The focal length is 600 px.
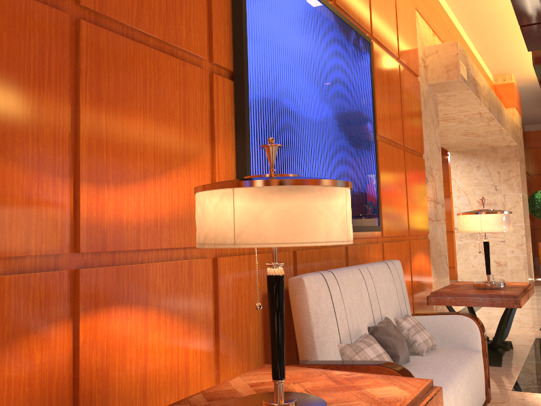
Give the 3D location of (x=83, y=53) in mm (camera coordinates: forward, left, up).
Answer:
(1891, 605, 480)

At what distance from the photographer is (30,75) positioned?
5.57ft

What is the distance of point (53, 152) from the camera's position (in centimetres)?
177

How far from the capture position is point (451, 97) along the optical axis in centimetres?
741

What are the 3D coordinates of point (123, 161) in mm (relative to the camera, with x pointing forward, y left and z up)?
(2044, 508, 143)

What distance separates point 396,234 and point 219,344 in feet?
9.22

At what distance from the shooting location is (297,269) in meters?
3.26

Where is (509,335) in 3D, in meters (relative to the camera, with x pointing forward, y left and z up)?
(6.55, -2.52, -1.39)

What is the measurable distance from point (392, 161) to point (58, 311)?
3749 mm

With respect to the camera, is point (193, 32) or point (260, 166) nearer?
point (193, 32)

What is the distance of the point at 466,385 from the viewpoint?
332 centimetres

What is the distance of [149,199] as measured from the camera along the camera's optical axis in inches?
85.2

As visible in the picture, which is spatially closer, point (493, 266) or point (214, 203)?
point (214, 203)

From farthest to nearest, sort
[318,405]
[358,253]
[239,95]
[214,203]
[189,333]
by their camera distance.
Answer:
[358,253] → [239,95] → [189,333] → [318,405] → [214,203]

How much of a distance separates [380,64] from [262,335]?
2.86 meters

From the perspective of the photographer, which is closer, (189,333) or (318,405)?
(318,405)

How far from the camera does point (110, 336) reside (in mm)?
1959

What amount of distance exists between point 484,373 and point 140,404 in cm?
260

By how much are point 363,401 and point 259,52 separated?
1.69 metres

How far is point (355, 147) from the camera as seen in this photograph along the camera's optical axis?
13.4 feet

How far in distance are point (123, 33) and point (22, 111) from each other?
1.91 feet

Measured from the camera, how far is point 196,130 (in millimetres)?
2457

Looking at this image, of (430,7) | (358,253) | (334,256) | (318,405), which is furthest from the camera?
(430,7)
